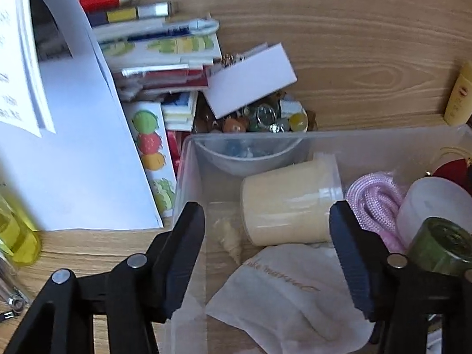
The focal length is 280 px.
1. Depth from the camera, the green jar seen at (444, 247) as reference: is the white round tub seen at (437, 207) closer or farther?
farther
2. To get to the cream jar seen at (291, 207), must the green jar seen at (444, 247) move right or left in the picture?
left
3. versus the cream jar seen at (291, 207), is the green jar seen at (444, 247) farther or closer in camera depth?
closer
4. To place the cream jar seen at (291, 207) at the white round tub seen at (437, 207), which direction across the image would it travel, left or right?
right
5. Would you say the cream jar seen at (291, 207) is narrower than 3.7cm?
no
